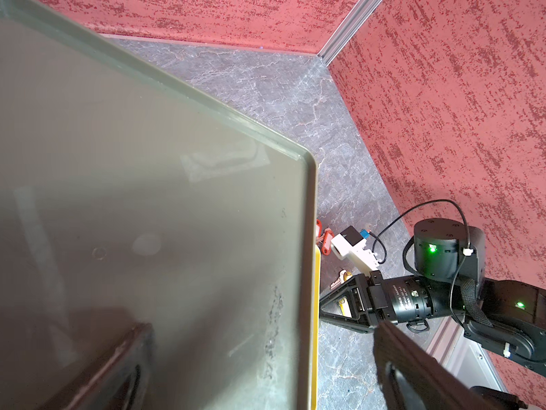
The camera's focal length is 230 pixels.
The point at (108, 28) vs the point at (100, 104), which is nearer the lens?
The point at (100, 104).
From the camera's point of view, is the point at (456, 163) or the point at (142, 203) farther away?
The point at (456, 163).
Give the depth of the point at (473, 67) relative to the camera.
0.492 m.
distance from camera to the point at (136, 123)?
0.120 m.
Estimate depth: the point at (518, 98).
0.458 m.
